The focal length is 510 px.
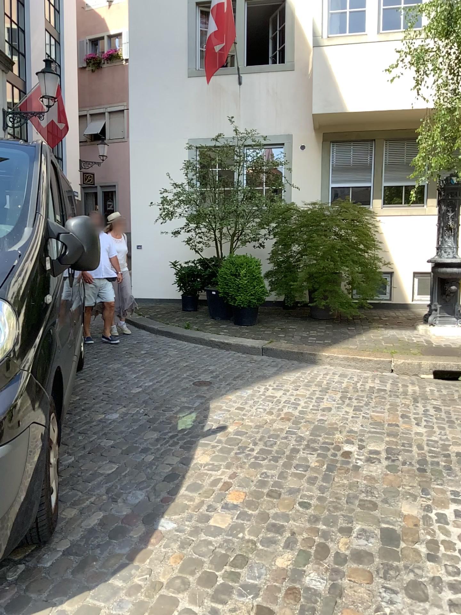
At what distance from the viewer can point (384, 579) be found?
2043 millimetres

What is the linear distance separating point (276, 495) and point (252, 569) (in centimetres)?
65

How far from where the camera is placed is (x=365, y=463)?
10.2 feet

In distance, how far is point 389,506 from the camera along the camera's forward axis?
260cm

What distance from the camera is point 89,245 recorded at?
2.61 meters

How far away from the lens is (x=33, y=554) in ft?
7.11

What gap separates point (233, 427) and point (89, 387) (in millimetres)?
1575

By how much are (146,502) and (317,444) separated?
1.28 m

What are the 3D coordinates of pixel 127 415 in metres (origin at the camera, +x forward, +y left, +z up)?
(3.88, 0.79, -0.83)

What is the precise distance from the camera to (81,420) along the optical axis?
3746mm

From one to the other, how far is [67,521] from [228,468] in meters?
0.96

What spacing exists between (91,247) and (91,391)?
216 centimetres

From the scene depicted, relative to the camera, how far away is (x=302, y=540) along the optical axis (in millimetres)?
2297

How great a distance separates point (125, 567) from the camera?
209 centimetres

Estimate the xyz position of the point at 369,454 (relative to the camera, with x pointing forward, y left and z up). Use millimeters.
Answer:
(3256, -881, -945)

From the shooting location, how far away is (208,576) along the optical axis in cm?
203

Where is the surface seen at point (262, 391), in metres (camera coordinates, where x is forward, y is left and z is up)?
(4.70, -0.28, -0.79)
